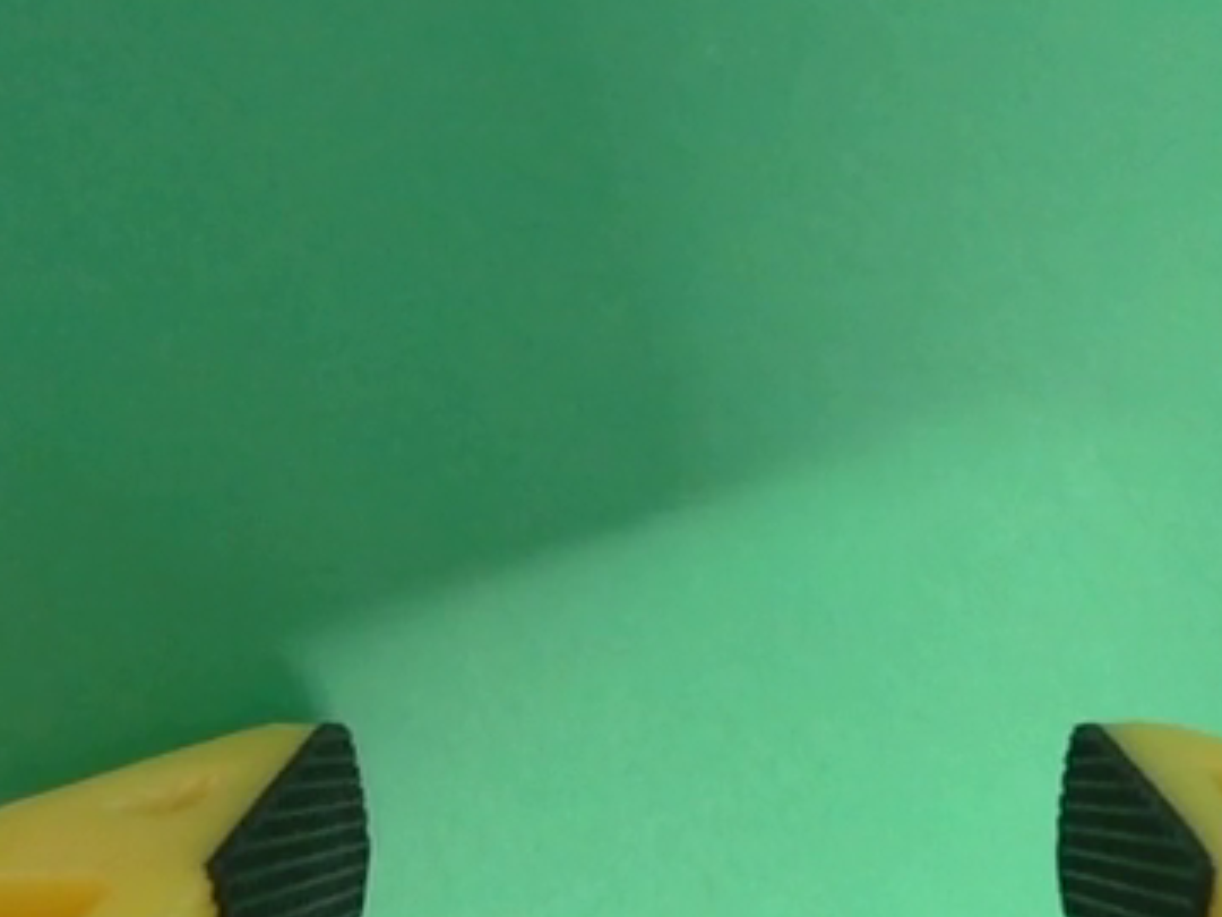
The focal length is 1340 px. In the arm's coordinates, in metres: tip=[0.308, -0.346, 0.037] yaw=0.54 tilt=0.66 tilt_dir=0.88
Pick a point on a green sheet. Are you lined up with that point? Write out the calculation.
Green sheet: pixel (711, 154)
Going straight down, the gripper lands at: (588, 693)
Gap right in the picture: about 0.012 m
Gap up in the picture: about 0.042 m
Picture right, in the arm's axes = (cos(yaw), sin(yaw)) = (cos(0.54), sin(0.54)) = (0.858, 0.514)
Picture up, in the arm's axes = (-sin(yaw), cos(yaw)) = (-0.514, 0.858)
Move = gap right * picture right + gap up * picture up = 0.012 * (0.858, 0.514) + 0.042 * (-0.514, 0.858) = (-0.011, 0.042) m
Goal = tip + move = (0.308, -0.346) + (-0.011, 0.042) = (0.297, -0.304) m
Distance to move = sqrt((-0.011)^2 + 0.042^2) = 0.043 m
Lined up (within 0.02 m)? 0.043 >= 0.02, so no
